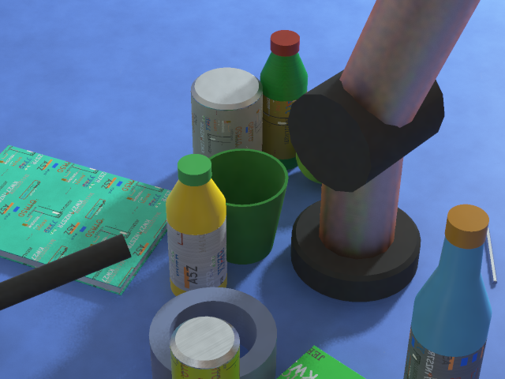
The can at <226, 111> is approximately 7.2 cm in width.
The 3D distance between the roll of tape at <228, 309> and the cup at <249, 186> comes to 16.5 cm.
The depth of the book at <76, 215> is 114.6 cm.
